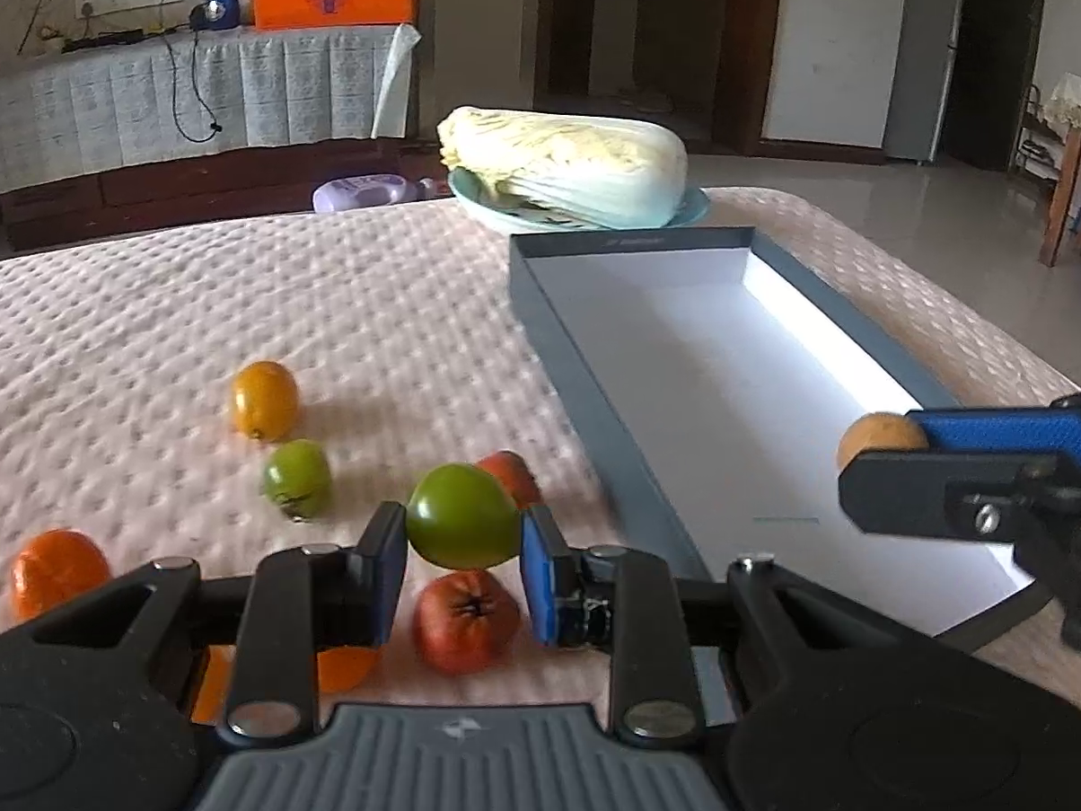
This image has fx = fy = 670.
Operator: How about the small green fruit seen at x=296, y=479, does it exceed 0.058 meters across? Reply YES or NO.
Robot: NO
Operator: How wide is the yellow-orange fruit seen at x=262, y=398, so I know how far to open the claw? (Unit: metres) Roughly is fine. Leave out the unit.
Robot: 0.03
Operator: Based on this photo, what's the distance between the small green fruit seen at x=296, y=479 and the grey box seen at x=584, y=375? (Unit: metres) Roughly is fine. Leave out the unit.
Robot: 0.12
